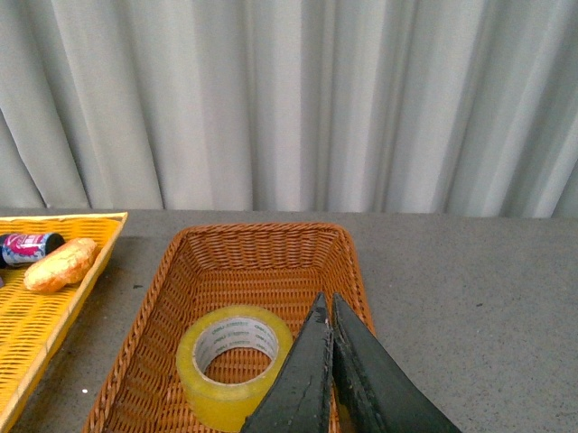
[request] From the camera, how far is pixel (351, 31)? Roughly is fine.
[reply] 54 centimetres
[request] Can you tell if pixel (358, 228) is closer to the camera than pixel (310, 327)?
[reply] No
[request] With pixel (127, 415) as zero, what's the depth of pixel (144, 325)? Roughly is fine.
[reply] 6 centimetres
[request] Can you estimate how far pixel (351, 31) is from pixel (144, 325)? Roughly is fine.
[reply] 49 centimetres
[request] Depth estimate for pixel (377, 373), please. Roughly is fine.
[reply] 7 centimetres
[request] how far away is pixel (489, 241) from the camera in this shot
Roughly is fine.
[reply] 60 centimetres
[request] Distance from pixel (127, 415) to pixel (489, 241)? Roughly is fine.
[reply] 57 centimetres
